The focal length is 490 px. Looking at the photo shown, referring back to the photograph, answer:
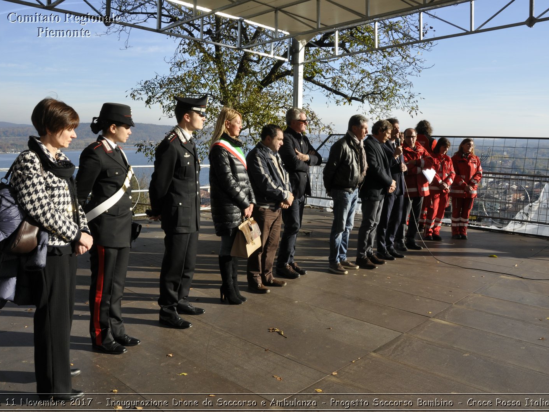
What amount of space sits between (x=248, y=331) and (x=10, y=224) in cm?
235

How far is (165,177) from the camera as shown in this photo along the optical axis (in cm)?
424

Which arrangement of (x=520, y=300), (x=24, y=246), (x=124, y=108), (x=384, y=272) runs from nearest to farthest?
(x=24, y=246)
(x=124, y=108)
(x=520, y=300)
(x=384, y=272)

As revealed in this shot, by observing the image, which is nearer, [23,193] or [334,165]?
[23,193]

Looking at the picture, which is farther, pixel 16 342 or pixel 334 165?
pixel 334 165

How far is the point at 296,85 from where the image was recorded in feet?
35.9

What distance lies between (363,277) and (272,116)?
850cm

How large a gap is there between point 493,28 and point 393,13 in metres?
1.73

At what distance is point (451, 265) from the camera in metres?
7.20

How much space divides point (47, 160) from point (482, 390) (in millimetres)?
3208

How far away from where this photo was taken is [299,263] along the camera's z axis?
23.2 feet

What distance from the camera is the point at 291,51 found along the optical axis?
11.2 m

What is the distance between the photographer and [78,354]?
12.5 feet

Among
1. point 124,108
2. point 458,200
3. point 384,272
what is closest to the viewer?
point 124,108

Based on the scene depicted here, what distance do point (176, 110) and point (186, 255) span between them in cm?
131

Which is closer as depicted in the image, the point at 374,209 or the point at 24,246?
the point at 24,246

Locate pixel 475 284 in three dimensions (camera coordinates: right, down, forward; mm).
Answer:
(2518, 987, 6227)

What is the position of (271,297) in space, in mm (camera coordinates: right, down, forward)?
(-34, 1004, 5438)

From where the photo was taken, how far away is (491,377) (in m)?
3.66

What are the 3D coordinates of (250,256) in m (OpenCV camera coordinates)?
(-0.27, 0.56, 5.44)

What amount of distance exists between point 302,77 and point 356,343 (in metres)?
7.83

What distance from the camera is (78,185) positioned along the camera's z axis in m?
3.60

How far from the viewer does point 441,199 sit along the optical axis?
30.1ft
